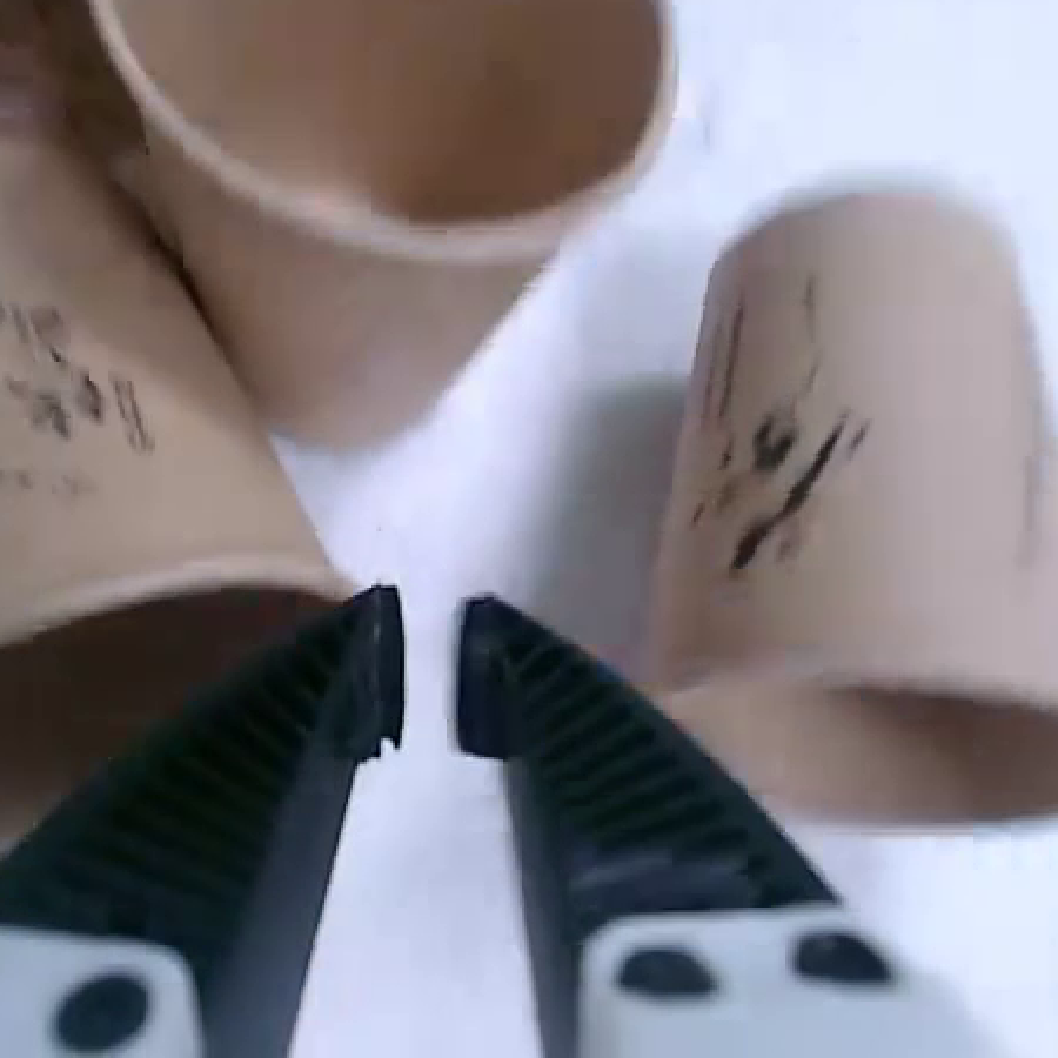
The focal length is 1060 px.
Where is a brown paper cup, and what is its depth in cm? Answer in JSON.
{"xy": [882, 633], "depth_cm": 14.3}
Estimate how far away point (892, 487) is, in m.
0.152
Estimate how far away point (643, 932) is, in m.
0.079
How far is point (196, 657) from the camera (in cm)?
19.6
